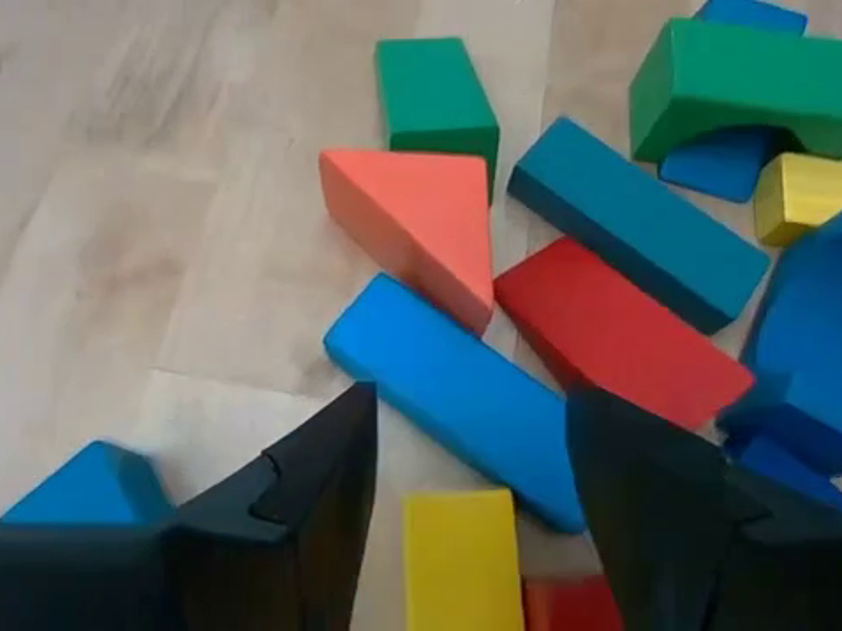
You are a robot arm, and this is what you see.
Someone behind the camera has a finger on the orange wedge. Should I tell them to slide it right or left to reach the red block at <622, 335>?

Right

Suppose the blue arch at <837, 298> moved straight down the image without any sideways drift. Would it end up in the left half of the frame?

No

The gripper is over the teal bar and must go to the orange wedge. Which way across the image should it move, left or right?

Left

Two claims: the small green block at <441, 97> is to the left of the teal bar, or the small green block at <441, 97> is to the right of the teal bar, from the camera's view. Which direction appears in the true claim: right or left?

Left

